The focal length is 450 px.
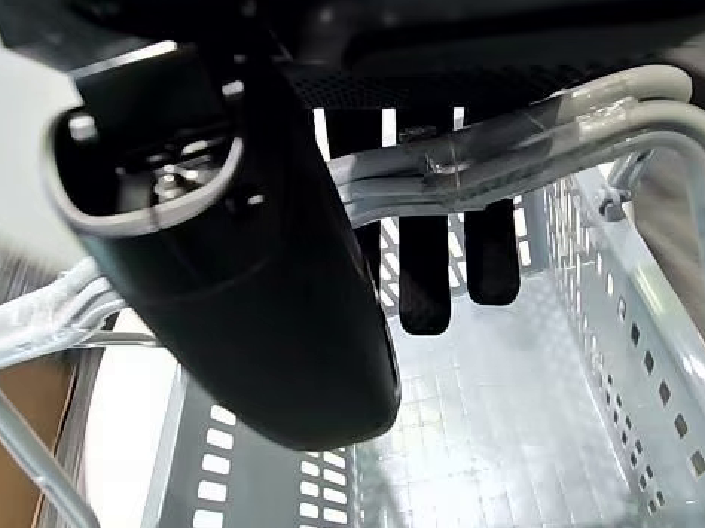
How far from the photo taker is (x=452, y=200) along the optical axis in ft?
0.298

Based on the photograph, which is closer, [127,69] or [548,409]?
[127,69]

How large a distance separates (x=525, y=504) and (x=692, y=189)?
0.295m

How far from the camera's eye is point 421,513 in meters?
0.350

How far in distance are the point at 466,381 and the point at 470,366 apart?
14 millimetres

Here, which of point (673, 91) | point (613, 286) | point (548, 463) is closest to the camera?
point (673, 91)

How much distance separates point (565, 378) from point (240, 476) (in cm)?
25.0

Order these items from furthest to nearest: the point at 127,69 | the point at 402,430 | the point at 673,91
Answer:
the point at 402,430
the point at 673,91
the point at 127,69

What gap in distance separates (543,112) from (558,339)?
0.329 meters

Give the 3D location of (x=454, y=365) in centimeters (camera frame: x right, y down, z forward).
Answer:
(9.2, 9.0, 40.1)

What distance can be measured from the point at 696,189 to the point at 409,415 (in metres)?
0.331

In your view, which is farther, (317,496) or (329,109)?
(317,496)

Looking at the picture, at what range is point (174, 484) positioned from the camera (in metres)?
0.255

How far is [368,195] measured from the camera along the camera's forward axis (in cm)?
9.4

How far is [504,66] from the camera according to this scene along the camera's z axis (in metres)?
0.062

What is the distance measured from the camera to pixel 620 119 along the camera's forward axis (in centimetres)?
8.0

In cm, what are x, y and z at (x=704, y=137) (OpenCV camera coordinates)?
(7.4, -2.7, 8.8)

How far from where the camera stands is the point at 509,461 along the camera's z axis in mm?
343

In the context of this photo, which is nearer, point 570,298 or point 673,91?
point 673,91

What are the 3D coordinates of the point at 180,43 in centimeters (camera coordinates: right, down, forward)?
(-1.9, -2.4, 5.0)

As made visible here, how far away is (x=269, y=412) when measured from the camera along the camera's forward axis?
0.248 feet

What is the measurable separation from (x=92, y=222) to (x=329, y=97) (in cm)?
4.1

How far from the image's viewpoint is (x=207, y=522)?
10.47 inches
